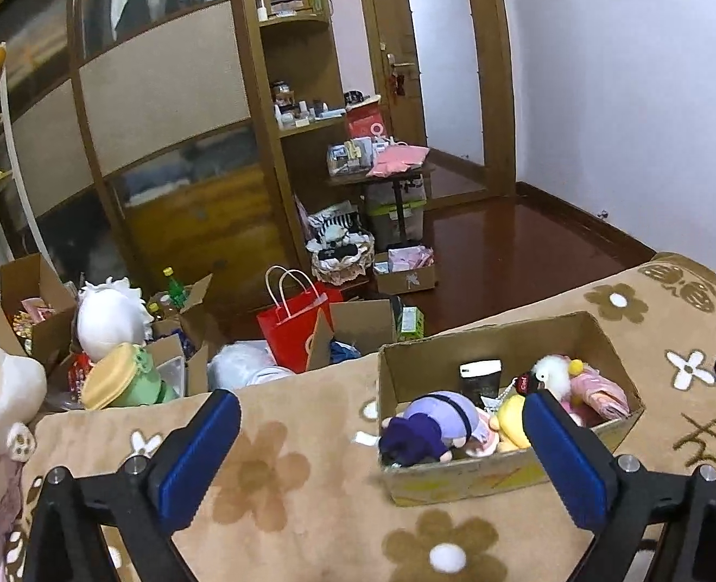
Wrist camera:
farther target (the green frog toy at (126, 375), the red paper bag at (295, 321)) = the red paper bag
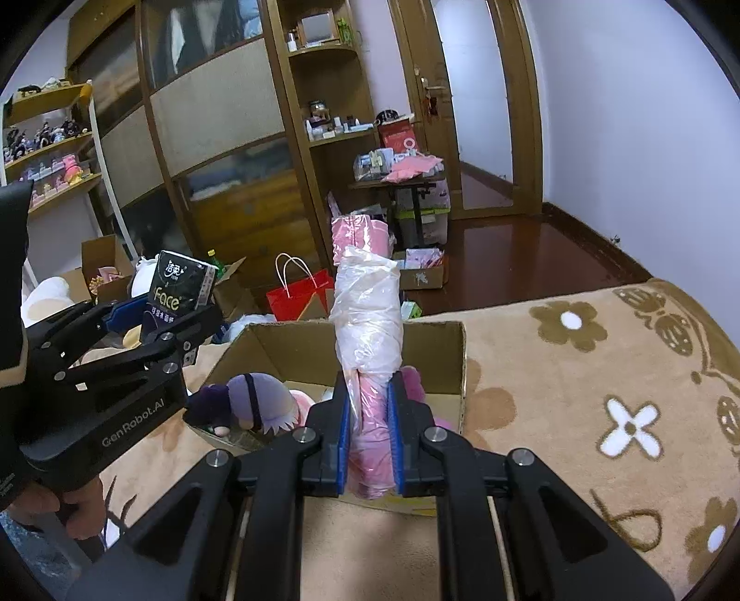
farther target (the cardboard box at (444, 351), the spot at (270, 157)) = the spot at (270, 157)
